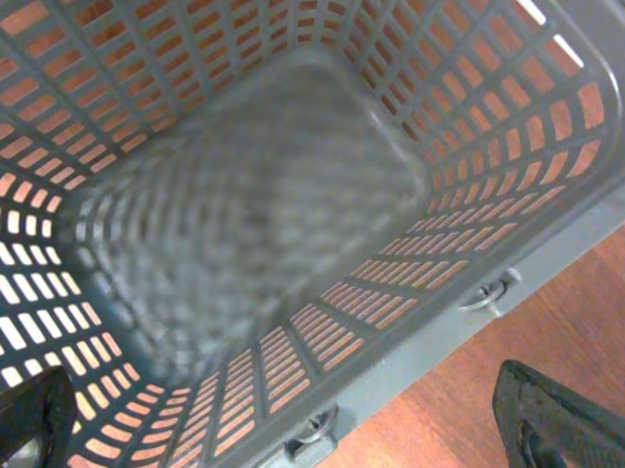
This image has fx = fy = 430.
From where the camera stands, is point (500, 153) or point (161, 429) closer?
point (161, 429)

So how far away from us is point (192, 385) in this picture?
41.3 cm

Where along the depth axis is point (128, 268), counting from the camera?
42.7 cm

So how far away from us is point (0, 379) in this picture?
24.9 cm

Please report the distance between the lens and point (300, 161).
46.0 cm

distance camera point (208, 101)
44.8 cm

